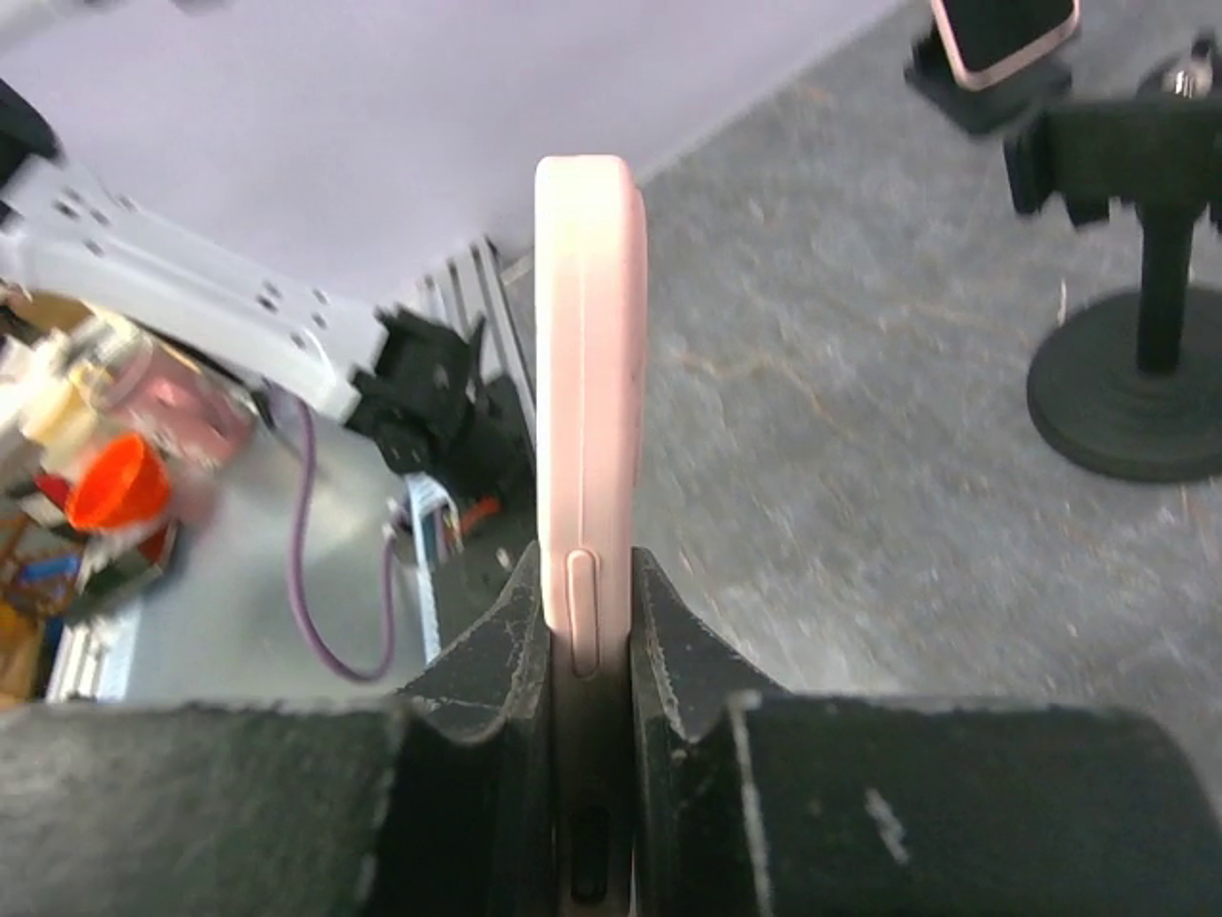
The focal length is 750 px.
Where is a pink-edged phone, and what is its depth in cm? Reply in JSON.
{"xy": [592, 272], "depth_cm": 8.4}
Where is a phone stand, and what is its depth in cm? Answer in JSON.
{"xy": [995, 106], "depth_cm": 50.7}
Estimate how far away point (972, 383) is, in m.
0.420
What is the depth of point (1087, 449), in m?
0.359
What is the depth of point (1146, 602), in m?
0.325
